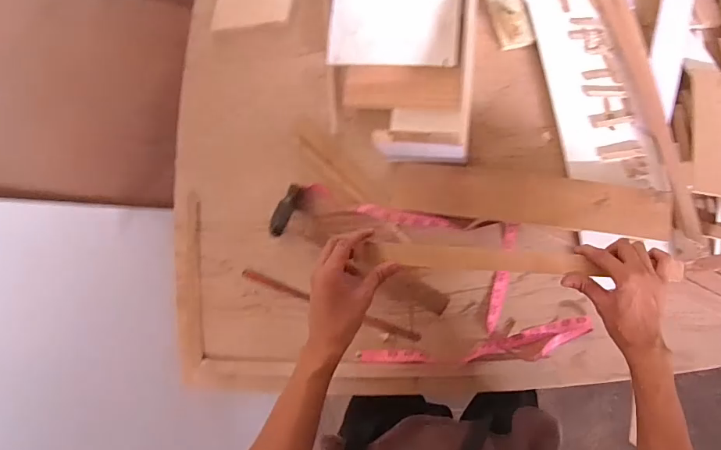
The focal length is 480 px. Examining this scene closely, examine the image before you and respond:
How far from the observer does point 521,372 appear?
650 millimetres

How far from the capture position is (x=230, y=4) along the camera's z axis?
847 mm

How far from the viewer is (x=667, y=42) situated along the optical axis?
616mm

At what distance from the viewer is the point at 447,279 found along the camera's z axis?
2.323ft

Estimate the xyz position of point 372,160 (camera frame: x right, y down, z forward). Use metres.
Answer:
(0.018, -0.102, 0.753)

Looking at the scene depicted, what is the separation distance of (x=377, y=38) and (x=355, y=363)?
510mm

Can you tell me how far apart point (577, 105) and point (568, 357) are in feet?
1.25

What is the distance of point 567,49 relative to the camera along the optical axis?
2.207 ft

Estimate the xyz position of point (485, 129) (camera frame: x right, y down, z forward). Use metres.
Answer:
(0.188, -0.146, 0.703)

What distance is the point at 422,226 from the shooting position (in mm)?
721

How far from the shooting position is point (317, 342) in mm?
527

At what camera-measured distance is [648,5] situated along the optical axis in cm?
65.8

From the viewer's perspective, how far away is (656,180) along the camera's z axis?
2.012ft

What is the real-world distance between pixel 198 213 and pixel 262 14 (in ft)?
1.25

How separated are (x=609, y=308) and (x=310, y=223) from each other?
46.0cm

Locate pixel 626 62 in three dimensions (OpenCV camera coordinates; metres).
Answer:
(0.404, -0.262, 0.633)
